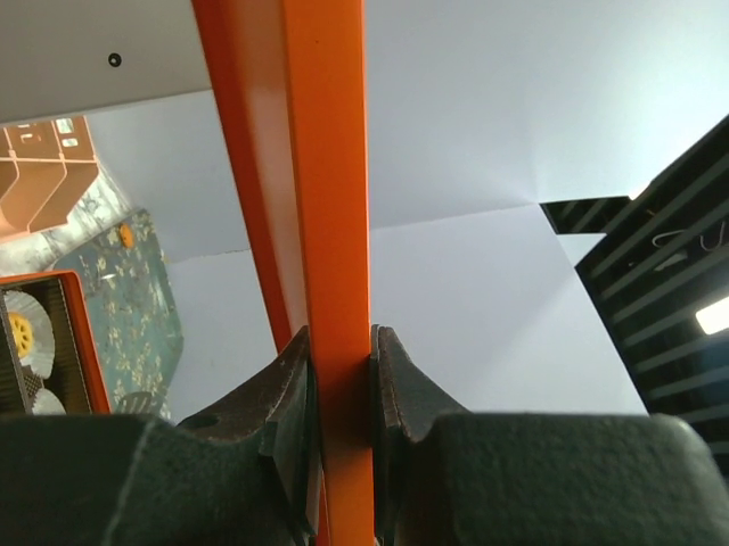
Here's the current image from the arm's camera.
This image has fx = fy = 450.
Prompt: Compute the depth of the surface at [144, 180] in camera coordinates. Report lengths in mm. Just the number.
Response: 799

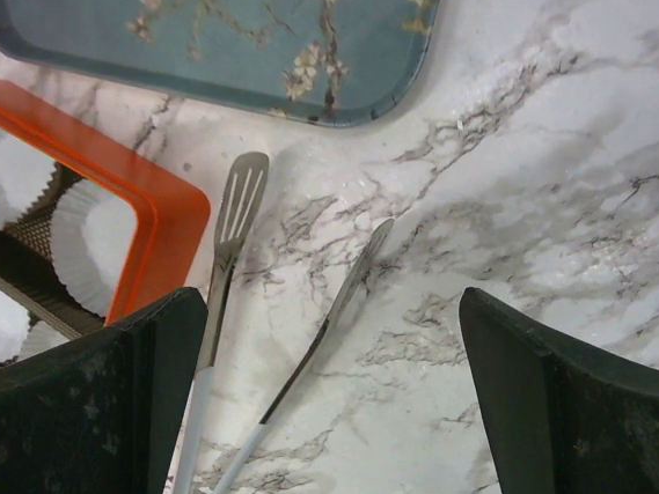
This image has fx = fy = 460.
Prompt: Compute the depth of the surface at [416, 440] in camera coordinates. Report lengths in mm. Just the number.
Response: 272

